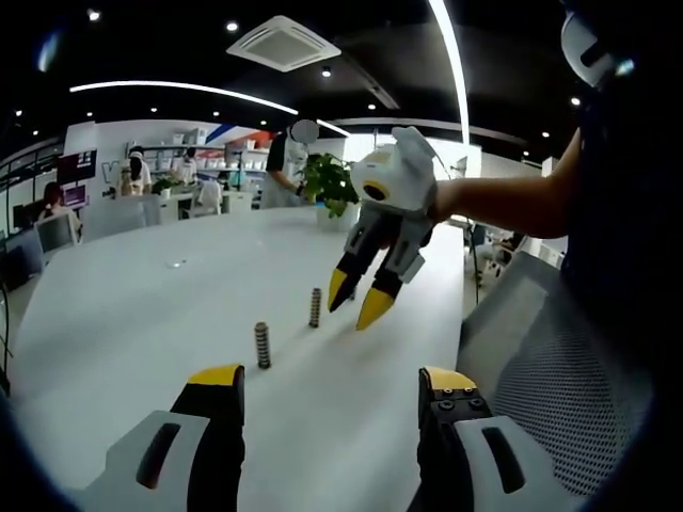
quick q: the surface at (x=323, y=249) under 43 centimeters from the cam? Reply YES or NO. NO
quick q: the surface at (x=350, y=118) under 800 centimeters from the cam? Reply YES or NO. YES
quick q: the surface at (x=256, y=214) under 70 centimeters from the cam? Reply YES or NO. NO
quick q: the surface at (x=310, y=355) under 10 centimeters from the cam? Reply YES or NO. NO
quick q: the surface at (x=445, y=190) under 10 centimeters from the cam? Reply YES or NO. NO
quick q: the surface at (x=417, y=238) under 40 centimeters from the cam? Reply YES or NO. YES
